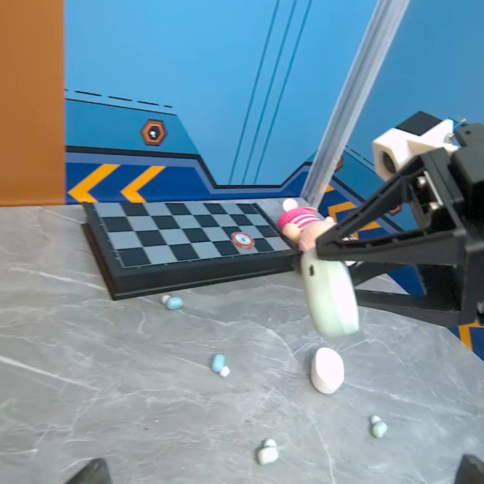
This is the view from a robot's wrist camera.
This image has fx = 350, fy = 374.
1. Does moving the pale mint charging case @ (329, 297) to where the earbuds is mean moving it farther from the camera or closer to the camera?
farther
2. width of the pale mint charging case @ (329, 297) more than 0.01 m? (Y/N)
Y
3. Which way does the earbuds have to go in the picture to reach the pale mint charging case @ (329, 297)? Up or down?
up
